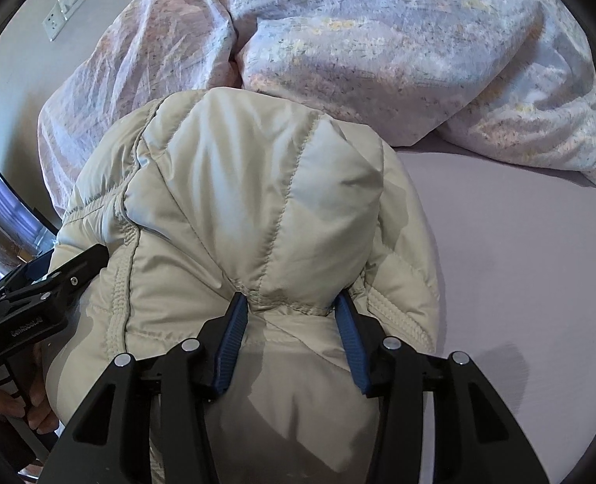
By my estimate, the surface at [370, 273] is 10.4 cm from the camera.
The surface at [453, 347] and the surface at [227, 283] differ in depth, and the closer of them is the surface at [227, 283].
The distance from the camera to the surface at [175, 152] is 10.2 cm.
In camera coordinates, the surface at [338, 380] has a depth of 7.9 cm.
The surface at [144, 136] sits 11.1 cm from the camera.
